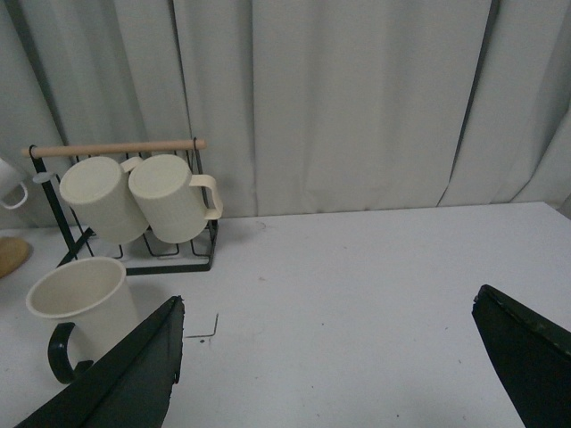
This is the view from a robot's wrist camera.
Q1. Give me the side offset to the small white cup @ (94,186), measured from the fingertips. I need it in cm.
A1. 23.2 left

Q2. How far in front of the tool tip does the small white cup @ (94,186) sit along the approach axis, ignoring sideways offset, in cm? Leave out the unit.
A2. 29.8

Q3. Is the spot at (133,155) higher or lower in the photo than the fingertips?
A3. higher

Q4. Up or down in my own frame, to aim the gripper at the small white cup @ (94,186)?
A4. down

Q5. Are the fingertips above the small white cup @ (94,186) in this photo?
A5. no

